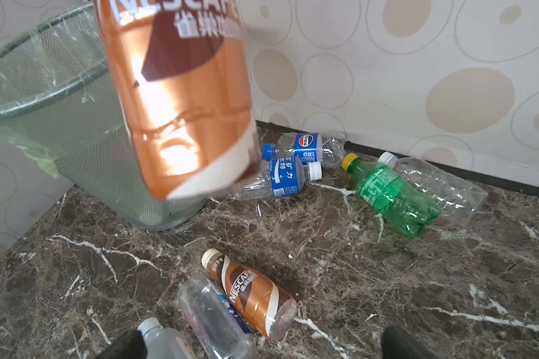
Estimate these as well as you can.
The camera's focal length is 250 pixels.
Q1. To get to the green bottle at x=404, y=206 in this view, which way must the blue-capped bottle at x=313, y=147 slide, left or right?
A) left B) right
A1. B) right

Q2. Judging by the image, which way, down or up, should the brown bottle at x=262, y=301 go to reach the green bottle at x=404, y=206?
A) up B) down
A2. A) up

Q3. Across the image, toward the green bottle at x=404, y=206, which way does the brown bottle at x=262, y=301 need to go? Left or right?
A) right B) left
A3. A) right

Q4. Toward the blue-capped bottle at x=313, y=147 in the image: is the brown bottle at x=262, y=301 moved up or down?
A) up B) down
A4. A) up

